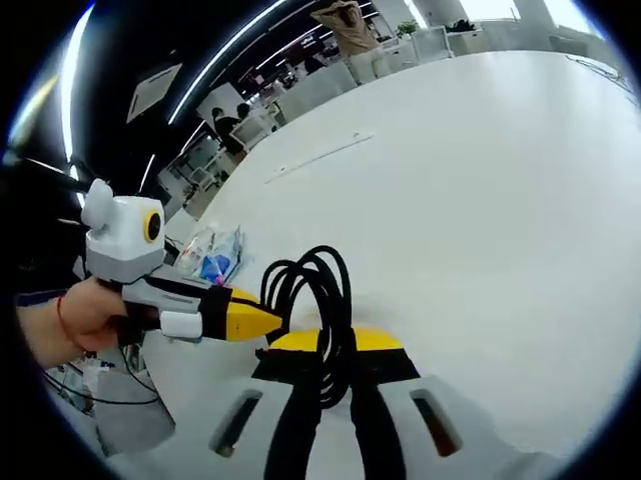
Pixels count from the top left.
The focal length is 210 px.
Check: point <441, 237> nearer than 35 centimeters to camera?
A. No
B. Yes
B
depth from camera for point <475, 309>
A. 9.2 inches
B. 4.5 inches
B
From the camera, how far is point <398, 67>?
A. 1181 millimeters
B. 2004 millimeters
B
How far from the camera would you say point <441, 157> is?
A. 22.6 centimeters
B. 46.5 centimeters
A
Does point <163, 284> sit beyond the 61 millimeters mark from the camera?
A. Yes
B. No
A
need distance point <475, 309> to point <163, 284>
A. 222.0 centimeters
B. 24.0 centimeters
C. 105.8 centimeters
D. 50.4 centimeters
B
